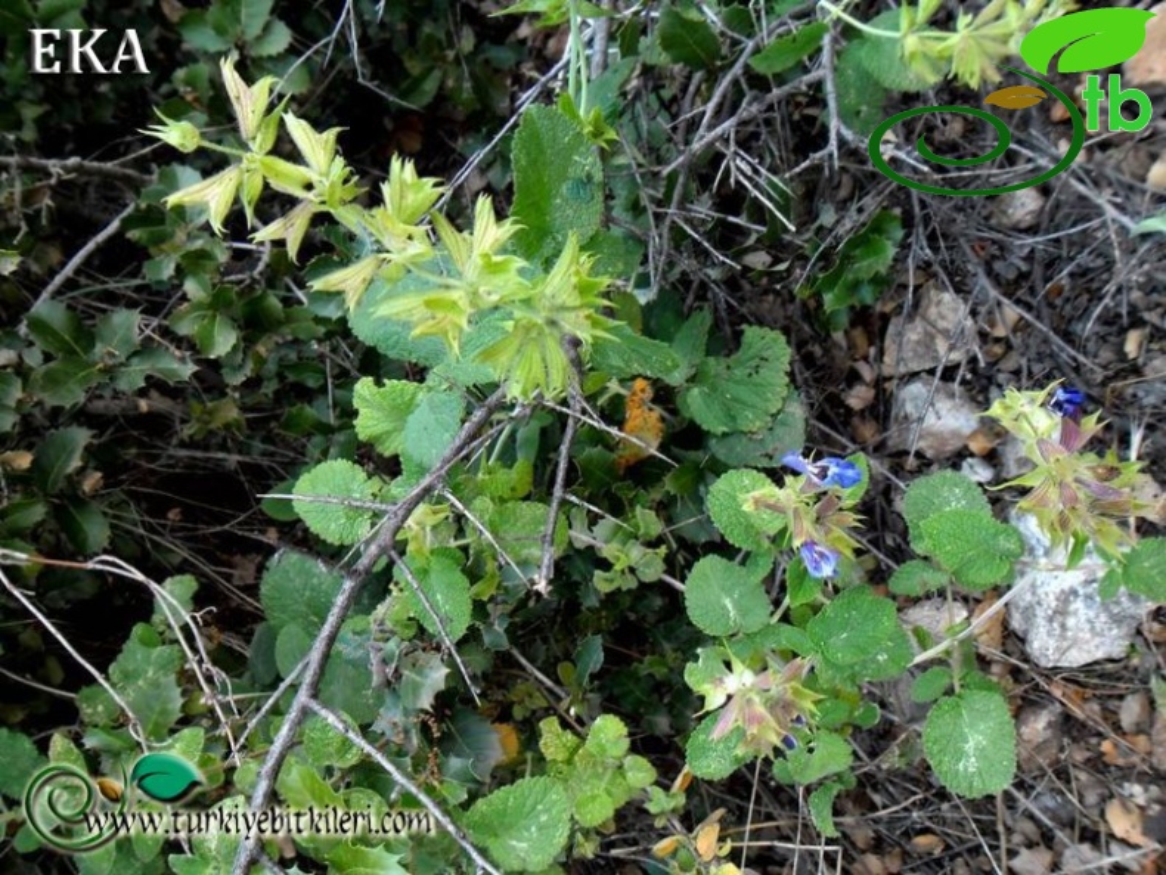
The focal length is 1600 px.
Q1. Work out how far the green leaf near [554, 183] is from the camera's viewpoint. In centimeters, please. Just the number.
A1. 66.1

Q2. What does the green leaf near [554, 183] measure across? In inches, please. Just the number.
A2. 1.4

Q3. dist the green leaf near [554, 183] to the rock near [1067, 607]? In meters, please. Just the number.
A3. 0.321

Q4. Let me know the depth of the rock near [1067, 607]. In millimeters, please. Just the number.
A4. 760

